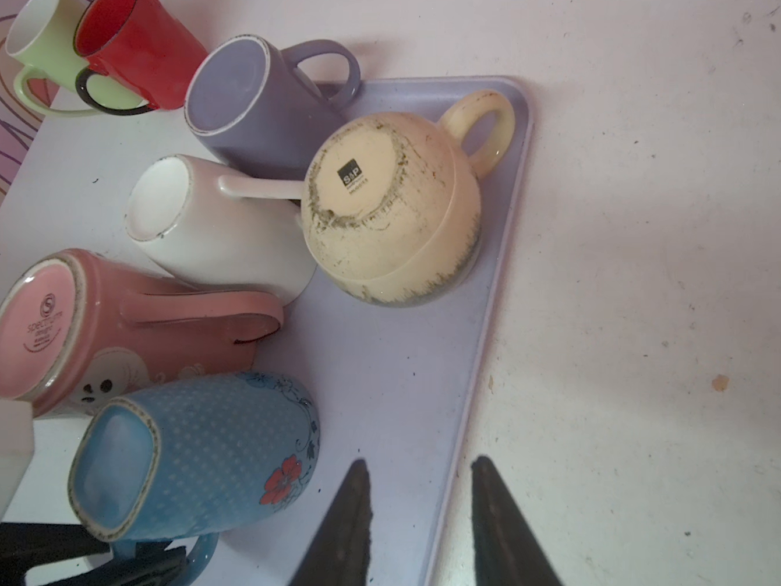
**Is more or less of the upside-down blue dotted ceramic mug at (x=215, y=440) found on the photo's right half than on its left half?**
less

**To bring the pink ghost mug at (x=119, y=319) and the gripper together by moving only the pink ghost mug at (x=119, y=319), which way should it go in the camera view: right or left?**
right

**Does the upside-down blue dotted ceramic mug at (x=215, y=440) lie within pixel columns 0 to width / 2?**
yes

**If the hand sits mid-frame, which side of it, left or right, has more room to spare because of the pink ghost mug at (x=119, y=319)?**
right

